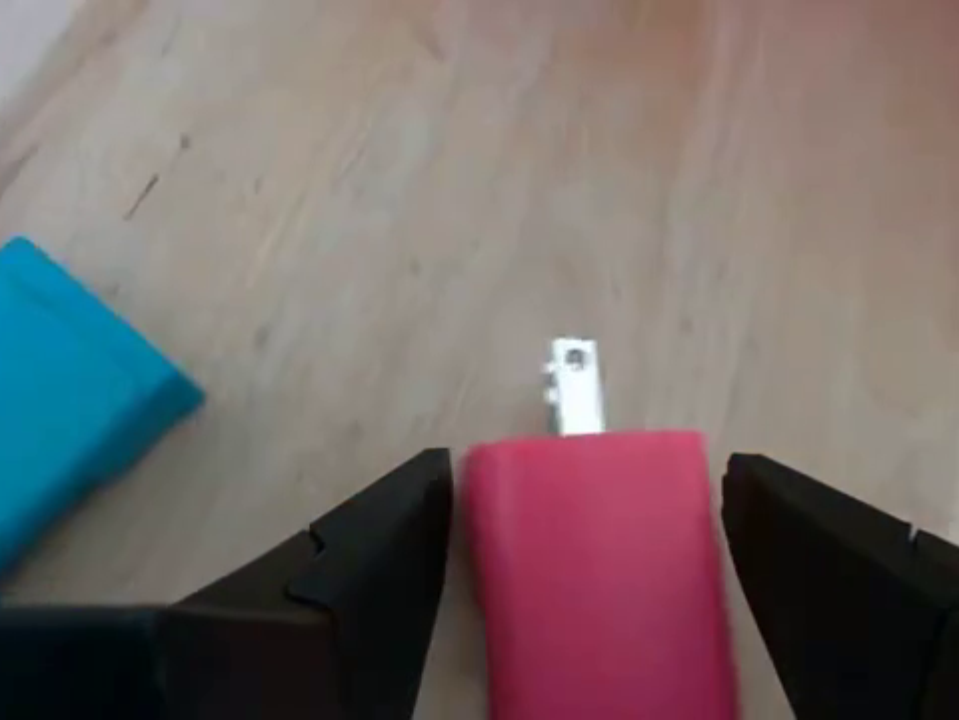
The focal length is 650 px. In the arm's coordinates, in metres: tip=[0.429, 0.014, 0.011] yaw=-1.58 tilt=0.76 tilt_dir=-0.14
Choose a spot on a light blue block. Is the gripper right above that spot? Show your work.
Light blue block: at (30, 397)
Where the gripper would land: (582, 474)
Error right in the picture ≈ -0.081 m
Error up in the picture ≈ 0.005 m
Picture right, in the arm's axes = (cos(yaw), sin(yaw)) = (cos(-1.58), sin(-1.58)) = (-0.009, -1.000)
Picture up, in the arm's axes = (-sin(yaw), cos(yaw)) = (1.000, -0.009)
Move = error right · picture right + error up · picture up = -0.081 · (-0.009, -1.000) + 0.005 · (1.000, -0.009) = (0.006, 0.081) m
Goal = tip + move = (0.429, 0.014) + (0.006, 0.081) = (0.435, 0.095) m
Length of the move = √(0.006² + 0.081²) = 0.081 m
Lined up (within 0.02 m)? 0.081 ≥ 0.02, so no
